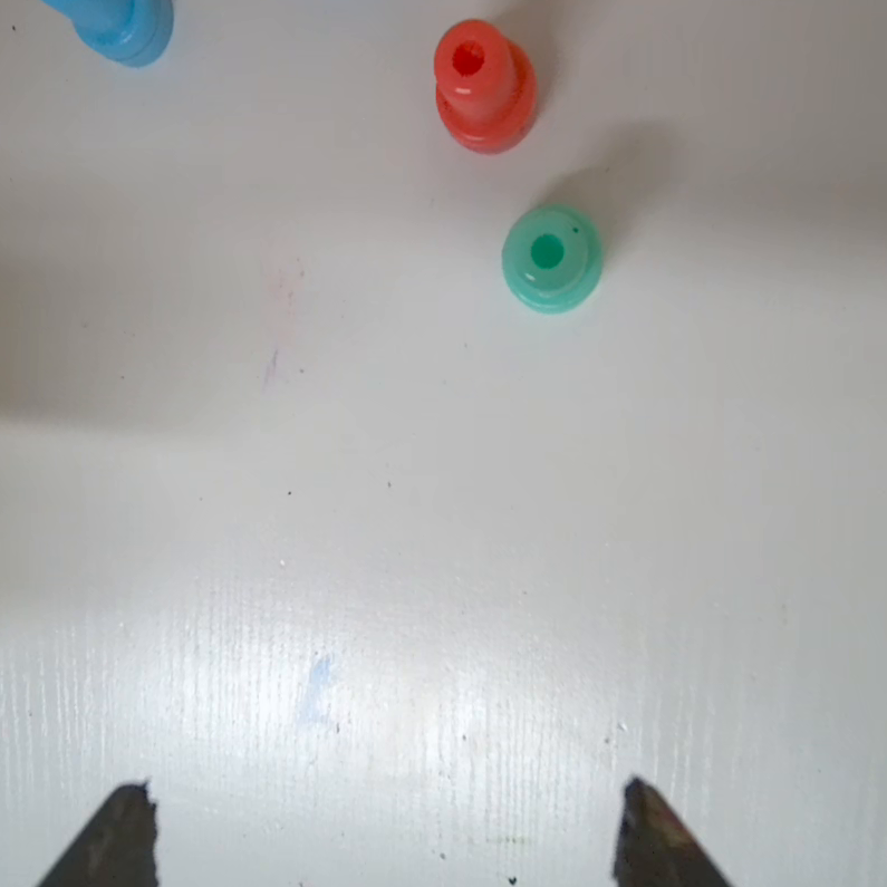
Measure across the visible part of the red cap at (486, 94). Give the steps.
True size ≈ 3.3 cm
Opposite edges: (481, 21), (491, 153)
Apparent size = √((491 - 481)² + (153 - 21)²) = 132 px
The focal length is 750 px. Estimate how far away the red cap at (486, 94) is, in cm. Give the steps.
Distance from the camera = focal length × true size / apparent size = 750 × 3.3 / 132 = 18.8 cm
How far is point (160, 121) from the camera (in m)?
0.23
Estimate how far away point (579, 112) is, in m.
0.20
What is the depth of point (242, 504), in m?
0.24
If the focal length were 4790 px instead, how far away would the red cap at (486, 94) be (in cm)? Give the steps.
Distance from the camera = focal length × true size / apparent size = 4790 × 3.3 / 132 = 119.8 cm
